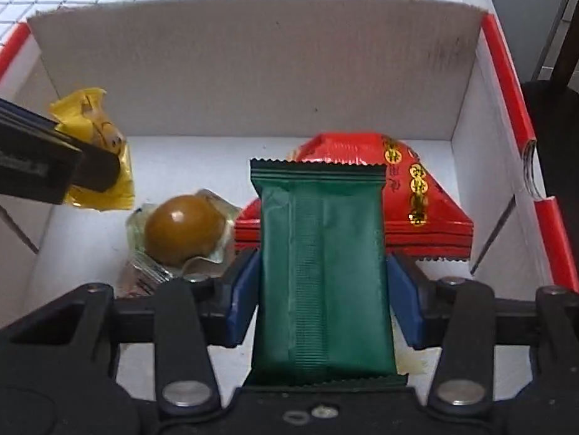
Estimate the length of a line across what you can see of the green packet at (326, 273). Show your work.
Real size ~ 3.5 cm
Edges: (261, 272), (386, 274)
Size in pixels = sqrt((386 - 261)**2 + (274 - 272)**2) = 125 px
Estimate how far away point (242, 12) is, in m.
0.243
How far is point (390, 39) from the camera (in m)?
0.253
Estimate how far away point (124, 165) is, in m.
0.196
